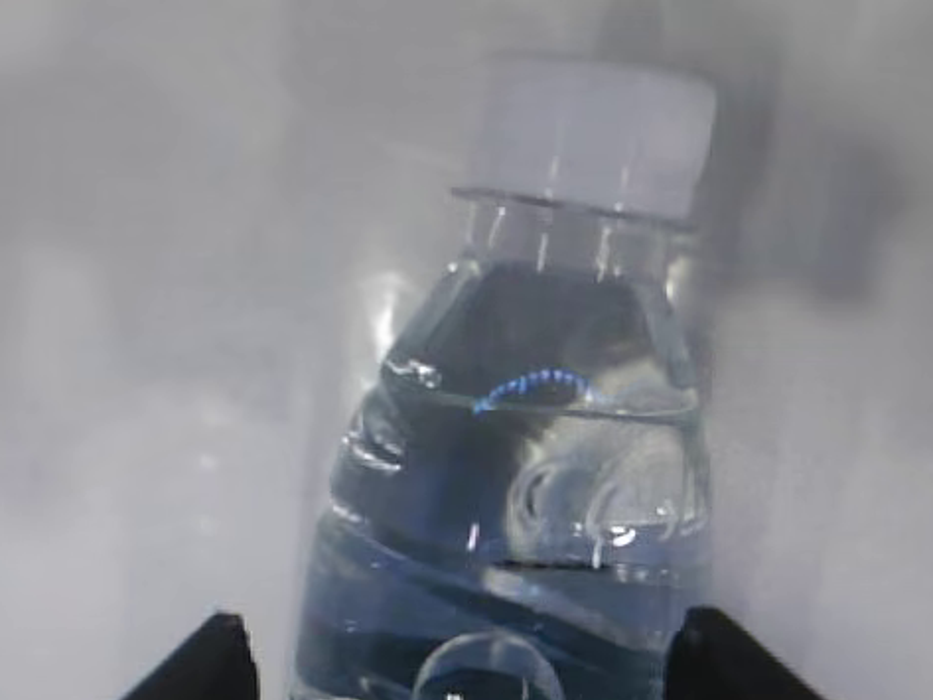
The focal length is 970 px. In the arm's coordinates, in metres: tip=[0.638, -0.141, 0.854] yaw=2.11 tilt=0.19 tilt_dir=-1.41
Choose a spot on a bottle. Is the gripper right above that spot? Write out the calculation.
Bottle: pixel (509, 533)
Going straight down, the gripper lands at: (453, 636)
Gap right in the image ≈ 0.007 m
Gap up in the image ≈ 0.011 m
Image right, in the arm's axes = (cos(yaw), sin(yaw)) = (cos(2.11), sin(2.11)) = (-0.513, 0.858)
Image up, in the arm's axes = (-sin(yaw), cos(yaw)) = (-0.858, -0.513)
Move = gap right · image right + gap up · image up = 0.007 · (-0.513, 0.858) + 0.011 · (-0.858, -0.513) = (-0.013, 0.000) m
Target = tip + move = (0.638, -0.141) + (-0.013, 0.000) = (0.625, -0.141) m
Distance to move = √((-0.013)² + 0.000²) = 0.013 m
Lined up (within 0.02 m)? 0.013 < 0.02, so yes
